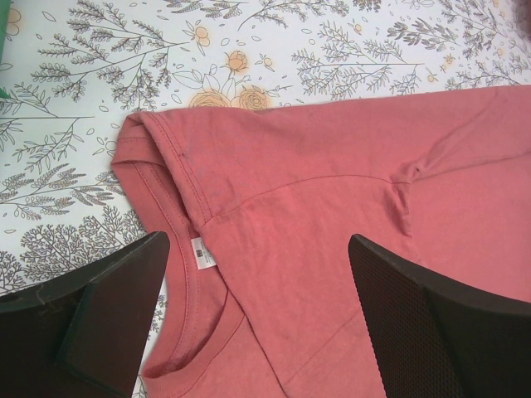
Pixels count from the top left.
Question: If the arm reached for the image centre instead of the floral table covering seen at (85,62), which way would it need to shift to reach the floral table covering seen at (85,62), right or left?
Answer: Left.

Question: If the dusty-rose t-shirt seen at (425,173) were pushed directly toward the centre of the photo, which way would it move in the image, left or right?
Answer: Left.

